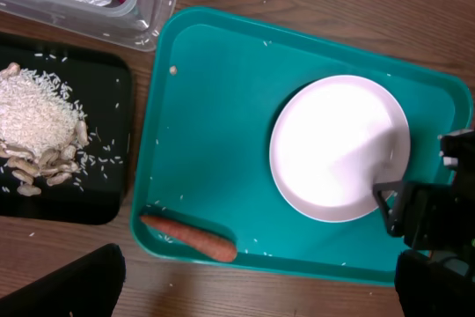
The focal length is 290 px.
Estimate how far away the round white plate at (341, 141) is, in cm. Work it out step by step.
True size ~ 18.8 cm
Edge pixels: (290, 204), (386, 91)
Size in the image = sqrt((386 - 290)**2 + (204 - 91)**2) = 148 px
Distance = focal length * true size / size in the image = 290 * 18.8 / 148 = 36.8 cm
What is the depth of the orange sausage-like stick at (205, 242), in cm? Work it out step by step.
True size ~ 11.5 cm
Edge pixels: (152, 215), (235, 257)
Size in the image = sqrt((235 - 152)**2 + (257 - 215)**2) = 93 px
Distance = focal length * true size / size in the image = 290 * 11.5 / 93 = 35.9 cm
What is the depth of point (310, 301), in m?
0.42
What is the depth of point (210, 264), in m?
0.37
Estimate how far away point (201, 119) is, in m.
0.35
